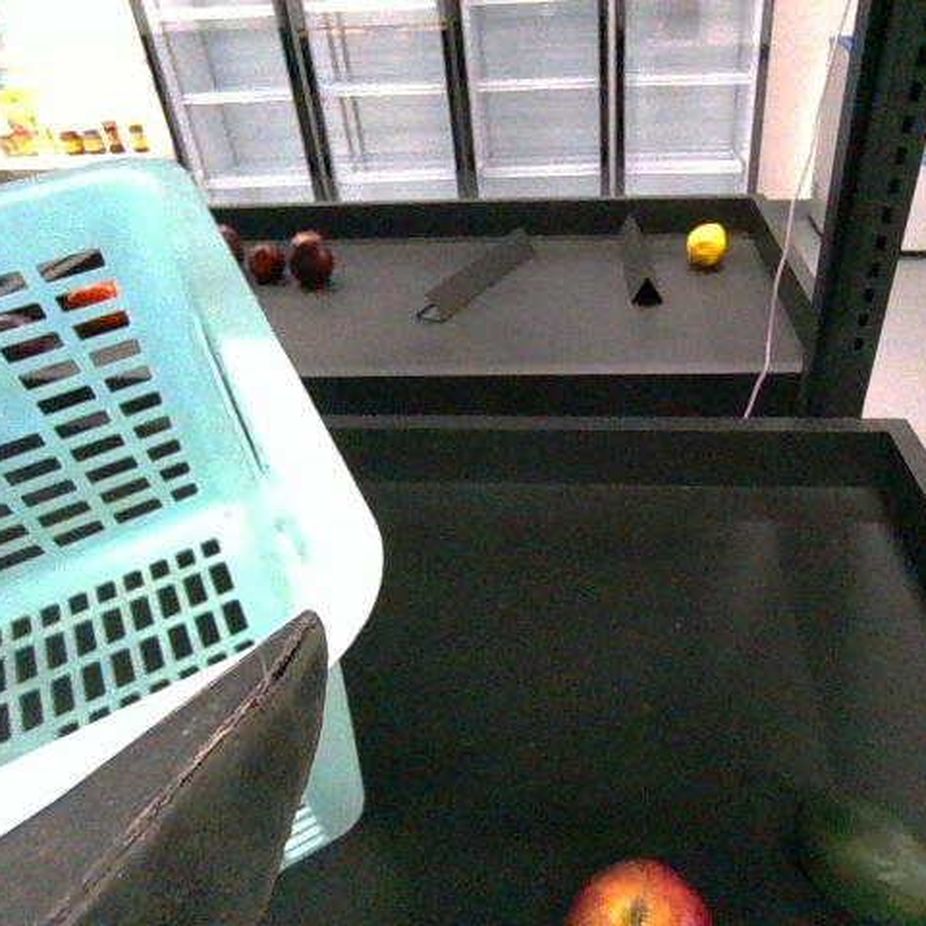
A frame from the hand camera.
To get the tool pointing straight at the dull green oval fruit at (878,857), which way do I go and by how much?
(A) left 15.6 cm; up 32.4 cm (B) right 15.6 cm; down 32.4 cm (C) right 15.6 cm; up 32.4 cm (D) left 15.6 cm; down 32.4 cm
B
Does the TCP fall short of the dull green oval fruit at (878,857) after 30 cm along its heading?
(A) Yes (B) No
B
